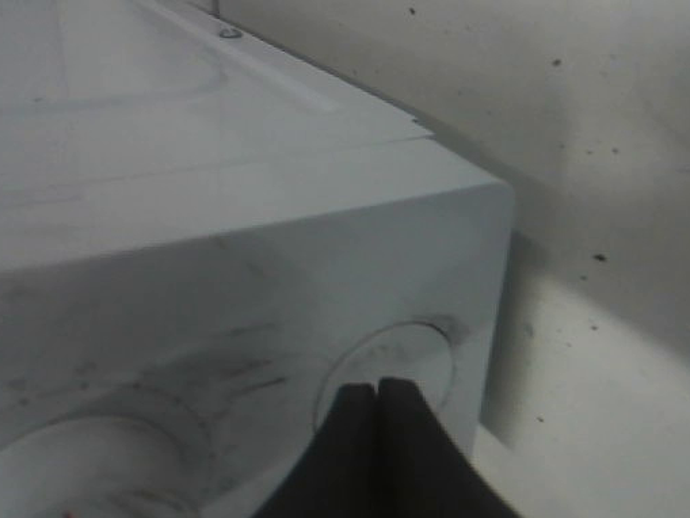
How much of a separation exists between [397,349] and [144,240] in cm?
5.8

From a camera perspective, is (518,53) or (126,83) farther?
(126,83)

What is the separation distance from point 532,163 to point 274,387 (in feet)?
0.259

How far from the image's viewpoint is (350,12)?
221 mm

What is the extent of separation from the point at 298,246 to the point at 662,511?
0.095 metres

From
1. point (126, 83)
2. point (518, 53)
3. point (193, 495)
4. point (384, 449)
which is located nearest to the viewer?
point (384, 449)

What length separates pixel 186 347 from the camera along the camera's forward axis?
11.6 centimetres

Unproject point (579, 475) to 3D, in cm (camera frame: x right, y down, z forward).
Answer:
(5.6, 5.2, 16.2)

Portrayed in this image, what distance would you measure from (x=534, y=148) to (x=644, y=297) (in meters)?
0.042

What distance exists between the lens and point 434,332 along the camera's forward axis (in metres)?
0.144

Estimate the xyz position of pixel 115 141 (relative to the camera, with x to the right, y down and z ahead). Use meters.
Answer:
(-0.047, -0.024, 0.143)

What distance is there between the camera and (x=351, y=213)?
4.79 inches

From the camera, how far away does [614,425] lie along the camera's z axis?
14.8 cm

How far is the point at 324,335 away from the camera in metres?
0.129

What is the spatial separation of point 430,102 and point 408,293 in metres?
0.075

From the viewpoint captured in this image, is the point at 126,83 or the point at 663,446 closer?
the point at 663,446

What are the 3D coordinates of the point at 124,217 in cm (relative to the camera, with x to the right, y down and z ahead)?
(-3.6, -0.7, 11.1)

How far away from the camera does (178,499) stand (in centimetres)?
11.1

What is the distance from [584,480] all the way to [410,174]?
0.281ft

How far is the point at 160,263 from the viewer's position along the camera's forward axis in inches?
4.25

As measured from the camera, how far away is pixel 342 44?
22.9 centimetres

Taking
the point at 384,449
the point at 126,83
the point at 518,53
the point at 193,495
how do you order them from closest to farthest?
1. the point at 384,449
2. the point at 193,495
3. the point at 518,53
4. the point at 126,83
